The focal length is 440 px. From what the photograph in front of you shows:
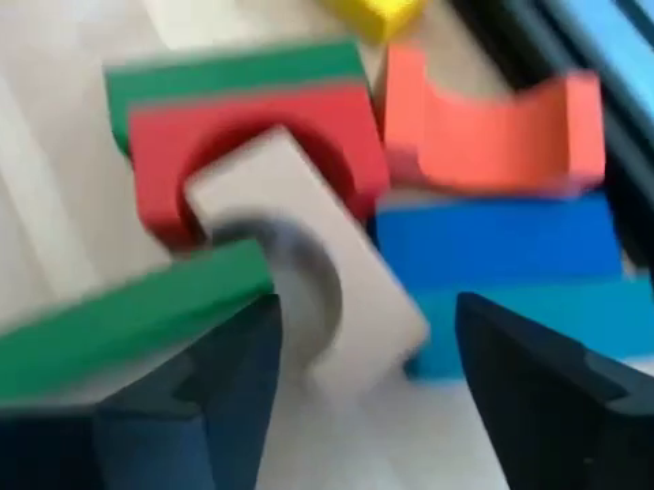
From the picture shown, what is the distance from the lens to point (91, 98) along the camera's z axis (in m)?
0.137

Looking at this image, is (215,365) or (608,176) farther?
(608,176)

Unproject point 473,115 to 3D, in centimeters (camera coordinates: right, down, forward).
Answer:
(4.4, -3.9, 13.3)

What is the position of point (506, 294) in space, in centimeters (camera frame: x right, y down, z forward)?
(4.9, 1.4, 12.2)

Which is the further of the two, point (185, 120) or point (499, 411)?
point (185, 120)

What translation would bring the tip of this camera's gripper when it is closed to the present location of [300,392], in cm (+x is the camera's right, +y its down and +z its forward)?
(-1.6, 2.3, 1.4)

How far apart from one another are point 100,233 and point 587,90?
147mm

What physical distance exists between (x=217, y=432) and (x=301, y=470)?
0.201ft

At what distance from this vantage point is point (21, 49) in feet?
0.453

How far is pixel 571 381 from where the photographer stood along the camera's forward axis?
65 mm

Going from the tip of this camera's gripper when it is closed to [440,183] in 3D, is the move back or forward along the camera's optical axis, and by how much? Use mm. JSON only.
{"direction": "forward", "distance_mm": 19}

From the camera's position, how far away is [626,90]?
14.0 cm

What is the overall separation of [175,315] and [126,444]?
0.062m

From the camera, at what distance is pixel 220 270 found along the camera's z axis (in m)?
0.104

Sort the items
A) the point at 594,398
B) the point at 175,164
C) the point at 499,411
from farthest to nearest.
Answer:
1. the point at 175,164
2. the point at 499,411
3. the point at 594,398

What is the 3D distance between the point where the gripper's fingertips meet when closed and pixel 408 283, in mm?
18

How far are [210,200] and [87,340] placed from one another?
4.2cm

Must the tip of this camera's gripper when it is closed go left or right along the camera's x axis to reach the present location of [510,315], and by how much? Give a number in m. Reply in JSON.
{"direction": "right", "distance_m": 0.029}

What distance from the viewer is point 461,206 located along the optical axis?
12.8 centimetres

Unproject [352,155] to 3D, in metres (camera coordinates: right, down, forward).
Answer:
(0.006, -0.023, 0.113)

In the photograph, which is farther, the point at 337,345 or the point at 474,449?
the point at 474,449

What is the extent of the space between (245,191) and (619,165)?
11.4 cm

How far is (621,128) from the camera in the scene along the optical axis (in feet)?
0.450

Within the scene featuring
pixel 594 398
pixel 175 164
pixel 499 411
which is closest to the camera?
pixel 594 398

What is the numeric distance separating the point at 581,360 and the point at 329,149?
73mm

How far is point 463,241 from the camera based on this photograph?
0.125 meters

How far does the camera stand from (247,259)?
105mm
